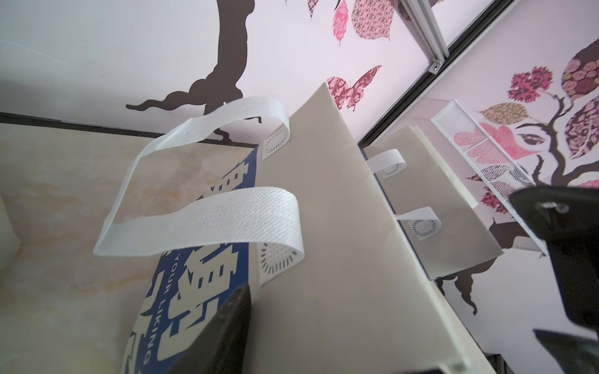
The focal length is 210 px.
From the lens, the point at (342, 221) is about 3 in away.
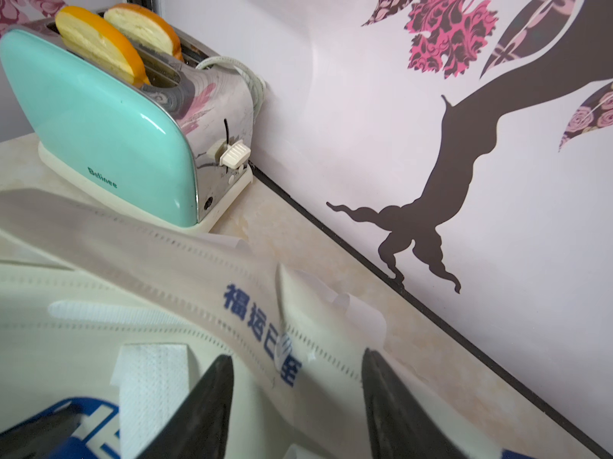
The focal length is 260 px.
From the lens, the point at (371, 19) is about 12 in away.
